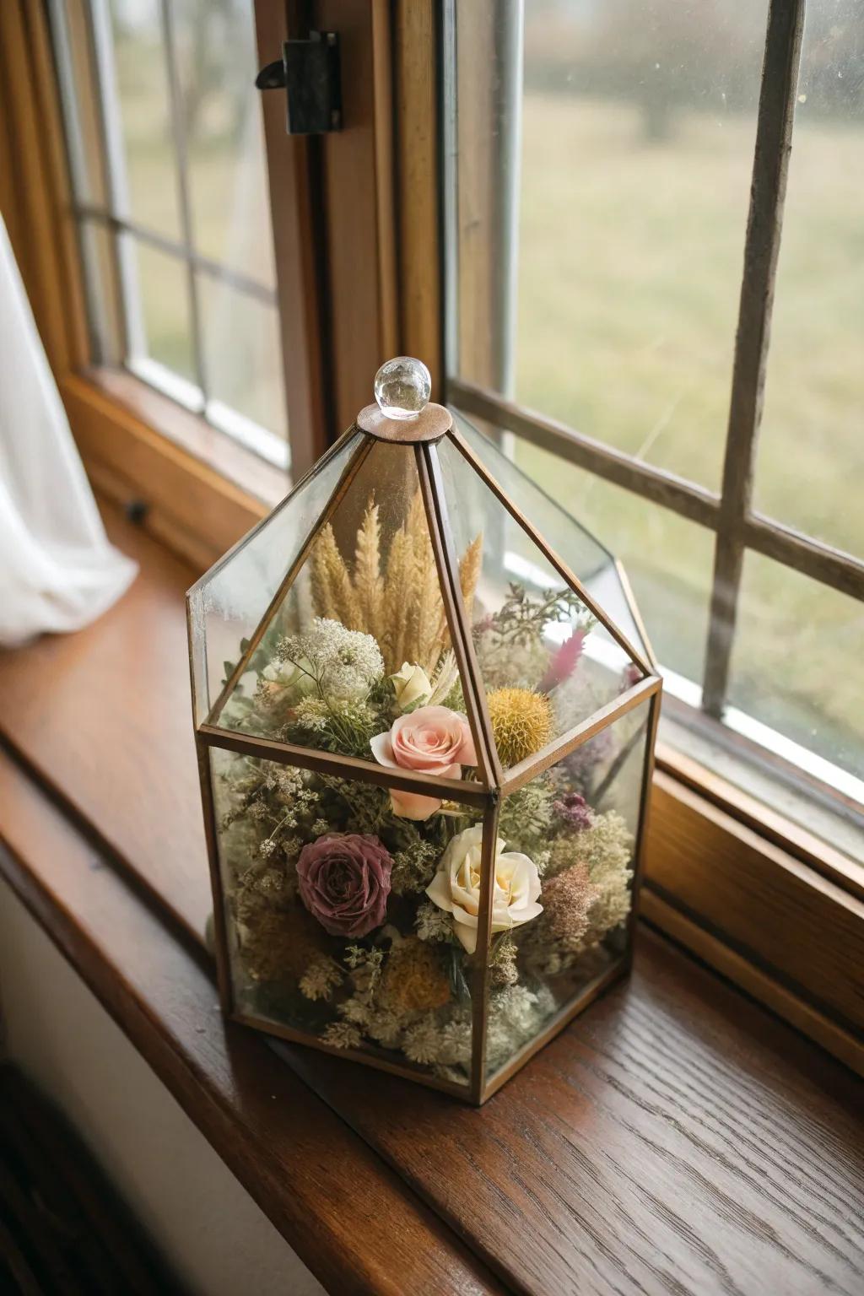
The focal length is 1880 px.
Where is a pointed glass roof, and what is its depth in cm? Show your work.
Location: (415, 614)
Opposite edges: (189, 626), (632, 607)
Size in pixels = √((632 - 189)² + (626 - 607)²) = 443 px
True size ≈ 16.4 cm
Depth = focal length × true size / size in pixels = 1880 × 16.4 / 443 = 69.6 cm
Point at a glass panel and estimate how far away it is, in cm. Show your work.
Location: (564, 882)
Opposite edges: (488, 1076), (641, 703)
Size in pixels = √((641 - 488)² + (1076 - 703)²) = 403 px
True size ≈ 15.6 cm
Depth = focal length × true size / size in pixels = 1880 × 15.6 / 403 = 72.8 cm
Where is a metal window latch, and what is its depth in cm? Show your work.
Location: (309, 83)
Opposite edges: (310, 33), (312, 133)
Size in pixels = √((312 - 310)² + (133 - 33)²) = 100 px
True size ≈ 4.5 cm
Depth = focal length × true size / size in pixels = 1880 × 4.5 / 100 = 84.6 cm
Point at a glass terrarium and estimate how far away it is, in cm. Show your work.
Location: (421, 752)
Opposite edges: (411, 363), (432, 1083)
Size in pixels = √((432 - 411)² + (1083 - 363)²) = 720 px
True size ≈ 26.9 cm
Depth = focal length × true size / size in pixels = 1880 × 26.9 / 720 = 70.2 cm
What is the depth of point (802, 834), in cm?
78.1
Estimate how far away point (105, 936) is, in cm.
85.4
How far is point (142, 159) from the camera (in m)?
1.099
